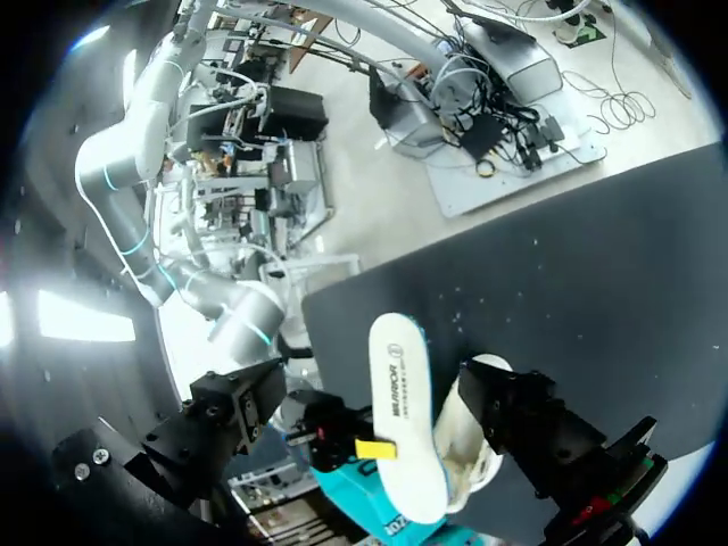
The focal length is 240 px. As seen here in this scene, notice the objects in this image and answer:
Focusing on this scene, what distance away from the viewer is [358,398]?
559 millimetres

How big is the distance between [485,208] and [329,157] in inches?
55.69

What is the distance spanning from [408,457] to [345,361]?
16.35 inches

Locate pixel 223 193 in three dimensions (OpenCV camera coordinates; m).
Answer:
(-1.300, -0.757, 1.738)

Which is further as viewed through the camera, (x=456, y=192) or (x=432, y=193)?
(x=432, y=193)

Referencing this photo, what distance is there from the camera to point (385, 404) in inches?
7.99

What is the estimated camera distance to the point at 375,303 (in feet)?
1.490

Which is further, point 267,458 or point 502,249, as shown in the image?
point 267,458

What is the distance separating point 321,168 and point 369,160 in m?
0.608

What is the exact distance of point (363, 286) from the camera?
47.7 cm

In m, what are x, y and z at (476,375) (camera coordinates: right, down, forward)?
(0.044, 0.040, 0.089)

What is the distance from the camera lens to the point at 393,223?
4.615 feet

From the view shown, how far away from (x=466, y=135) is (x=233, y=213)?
388.5cm

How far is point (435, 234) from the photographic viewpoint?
119.0 centimetres

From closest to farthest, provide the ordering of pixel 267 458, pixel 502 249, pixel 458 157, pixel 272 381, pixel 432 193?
pixel 272 381 → pixel 502 249 → pixel 458 157 → pixel 432 193 → pixel 267 458

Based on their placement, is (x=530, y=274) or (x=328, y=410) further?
(x=328, y=410)

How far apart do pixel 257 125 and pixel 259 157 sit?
35.1cm

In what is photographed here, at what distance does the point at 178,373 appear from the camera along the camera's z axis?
142.35 inches

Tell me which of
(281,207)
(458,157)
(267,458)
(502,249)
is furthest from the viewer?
(281,207)

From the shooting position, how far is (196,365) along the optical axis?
3.930 metres

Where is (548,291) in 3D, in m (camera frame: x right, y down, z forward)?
(0.198, 0.013, 0.215)

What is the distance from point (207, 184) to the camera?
1544mm

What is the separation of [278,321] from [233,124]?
6.934 feet
